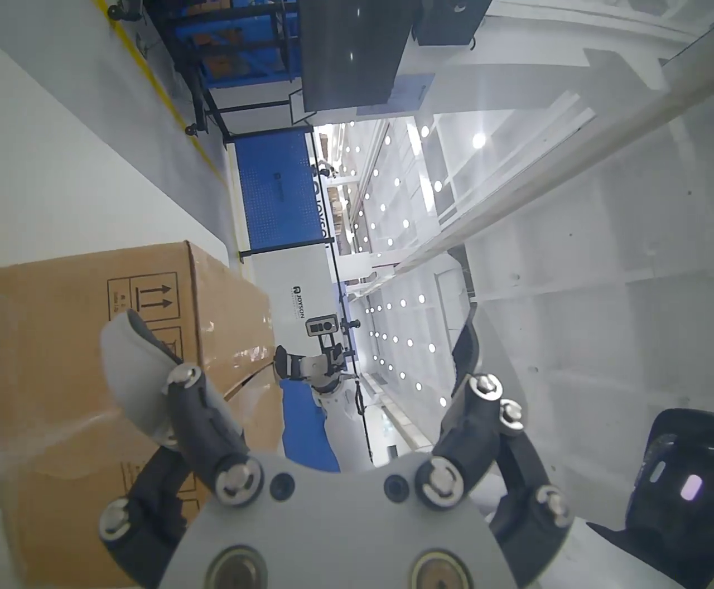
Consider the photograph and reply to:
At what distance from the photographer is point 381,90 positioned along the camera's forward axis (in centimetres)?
231.8

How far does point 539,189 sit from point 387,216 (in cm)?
288.1

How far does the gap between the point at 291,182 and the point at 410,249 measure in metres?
3.652

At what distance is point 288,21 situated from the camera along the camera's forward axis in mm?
1754

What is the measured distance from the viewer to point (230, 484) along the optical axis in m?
0.055

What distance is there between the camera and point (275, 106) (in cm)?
277.2

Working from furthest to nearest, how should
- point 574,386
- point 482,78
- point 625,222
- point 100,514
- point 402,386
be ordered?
point 402,386 > point 574,386 > point 625,222 > point 482,78 > point 100,514

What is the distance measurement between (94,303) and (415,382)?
7.734 meters

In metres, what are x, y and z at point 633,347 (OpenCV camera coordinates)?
(4.136, 0.683, 3.483)

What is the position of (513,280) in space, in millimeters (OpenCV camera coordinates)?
(3185, -353, 4861)

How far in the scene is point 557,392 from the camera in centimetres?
422.7

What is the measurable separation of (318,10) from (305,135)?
180.7 centimetres

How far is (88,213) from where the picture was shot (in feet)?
0.949

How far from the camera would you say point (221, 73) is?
7.700 ft

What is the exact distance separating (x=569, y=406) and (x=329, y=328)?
5.439 metres

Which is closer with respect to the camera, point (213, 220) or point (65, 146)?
point (65, 146)

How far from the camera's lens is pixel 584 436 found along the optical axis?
13.027 ft

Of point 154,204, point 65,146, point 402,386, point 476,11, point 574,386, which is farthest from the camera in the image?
point 402,386

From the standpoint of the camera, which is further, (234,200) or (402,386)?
(402,386)

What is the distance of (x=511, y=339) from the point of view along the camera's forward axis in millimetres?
4920

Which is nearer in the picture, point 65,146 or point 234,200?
point 65,146

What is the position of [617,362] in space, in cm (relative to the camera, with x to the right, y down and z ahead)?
(404.6, 92.2, 365.4)

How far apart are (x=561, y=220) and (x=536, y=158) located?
116.0 centimetres
